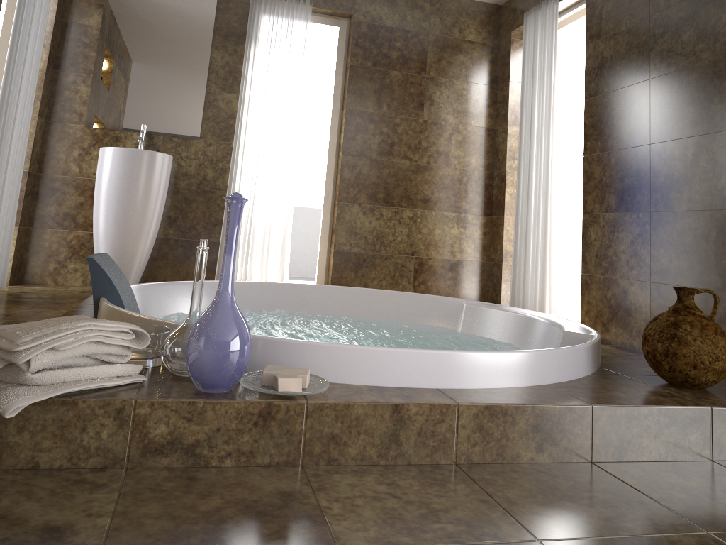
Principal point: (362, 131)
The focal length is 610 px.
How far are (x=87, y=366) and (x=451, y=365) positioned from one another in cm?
81

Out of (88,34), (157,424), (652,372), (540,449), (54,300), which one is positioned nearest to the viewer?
(157,424)

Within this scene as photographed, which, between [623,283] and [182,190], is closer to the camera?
[623,283]

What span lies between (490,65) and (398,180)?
4.17 feet

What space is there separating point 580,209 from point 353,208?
171 centimetres

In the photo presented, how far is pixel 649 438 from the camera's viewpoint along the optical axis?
144 centimetres

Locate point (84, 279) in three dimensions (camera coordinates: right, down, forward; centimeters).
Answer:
(-185, 99, 407)

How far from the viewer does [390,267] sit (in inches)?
182

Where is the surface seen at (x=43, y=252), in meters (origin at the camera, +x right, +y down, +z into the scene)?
(-2.10, 0.79, 4.03)

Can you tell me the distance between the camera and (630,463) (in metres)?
1.40

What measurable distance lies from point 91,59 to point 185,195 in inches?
45.4

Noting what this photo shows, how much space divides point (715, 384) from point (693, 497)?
0.53 meters

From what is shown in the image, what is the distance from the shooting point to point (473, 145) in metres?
4.95

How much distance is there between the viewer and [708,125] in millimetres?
2885

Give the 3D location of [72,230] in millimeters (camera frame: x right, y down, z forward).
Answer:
(-1941, 665, 4097)

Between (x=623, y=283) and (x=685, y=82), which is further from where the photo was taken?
(x=623, y=283)

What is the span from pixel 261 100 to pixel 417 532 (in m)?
3.73

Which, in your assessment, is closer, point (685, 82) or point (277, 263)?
point (685, 82)

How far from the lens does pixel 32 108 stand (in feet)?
13.0

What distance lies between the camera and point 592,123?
376cm

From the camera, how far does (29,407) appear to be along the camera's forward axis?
3.69 ft

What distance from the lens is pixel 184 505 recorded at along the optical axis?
102 cm

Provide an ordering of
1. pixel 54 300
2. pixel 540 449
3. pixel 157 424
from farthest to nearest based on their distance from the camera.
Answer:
pixel 54 300 > pixel 540 449 > pixel 157 424
